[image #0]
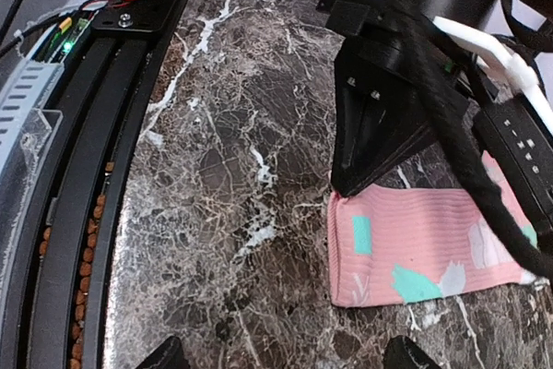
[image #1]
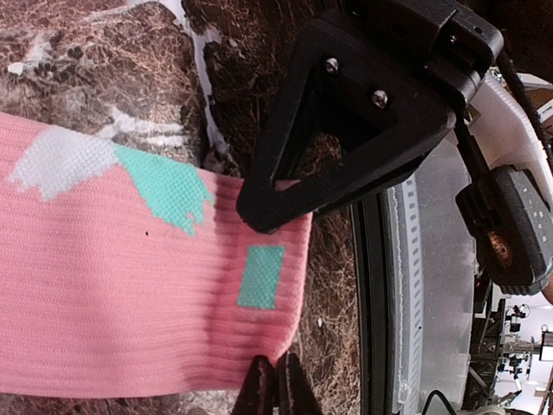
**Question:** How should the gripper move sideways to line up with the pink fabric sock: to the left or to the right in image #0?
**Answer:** right

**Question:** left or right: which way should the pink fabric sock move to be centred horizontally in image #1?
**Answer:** right

